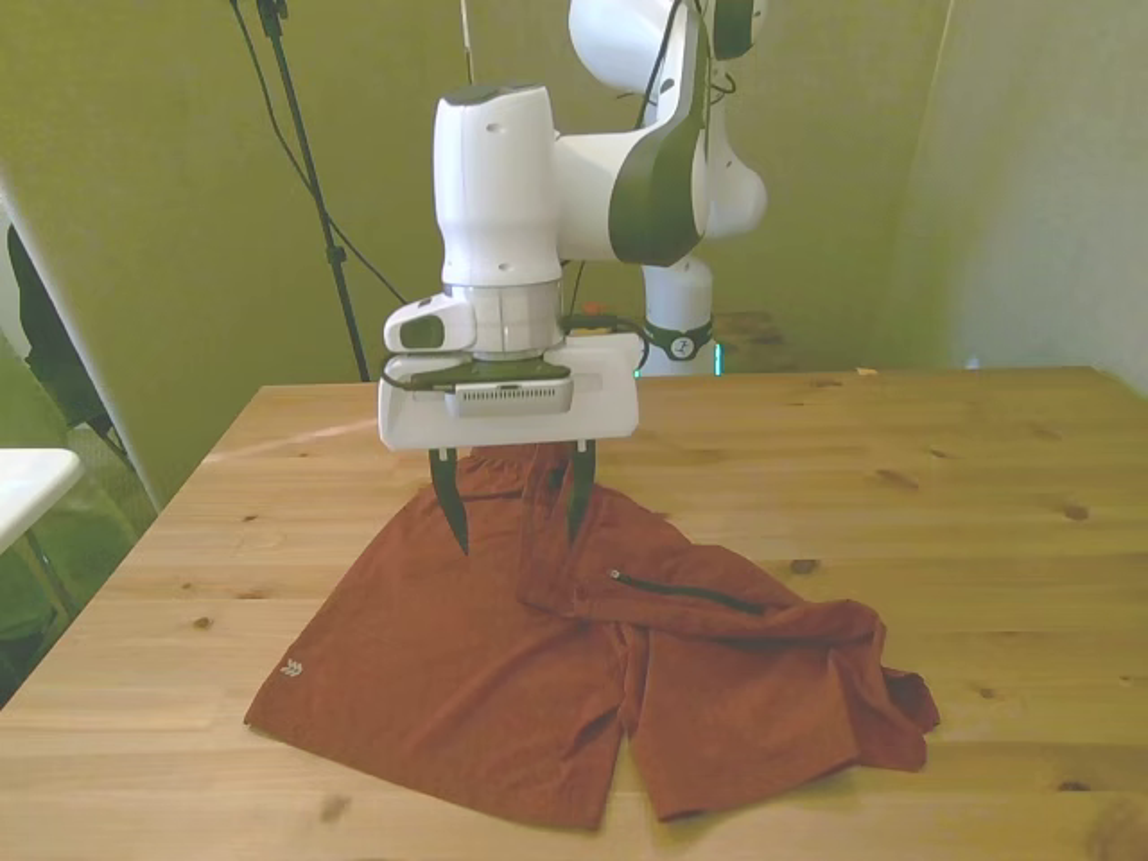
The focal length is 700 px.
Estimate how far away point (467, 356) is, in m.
0.516
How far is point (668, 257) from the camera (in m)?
0.527
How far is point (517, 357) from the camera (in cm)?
50.8
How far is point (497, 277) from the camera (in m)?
0.474
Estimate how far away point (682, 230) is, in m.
0.509
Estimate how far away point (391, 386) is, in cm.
51.5
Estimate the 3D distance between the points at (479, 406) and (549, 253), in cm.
12.5
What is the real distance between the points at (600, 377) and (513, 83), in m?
0.209
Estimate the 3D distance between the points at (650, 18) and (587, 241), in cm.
21.5
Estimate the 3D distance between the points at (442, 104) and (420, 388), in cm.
19.5
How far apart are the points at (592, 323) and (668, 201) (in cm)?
10.2
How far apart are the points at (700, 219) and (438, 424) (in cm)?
24.7
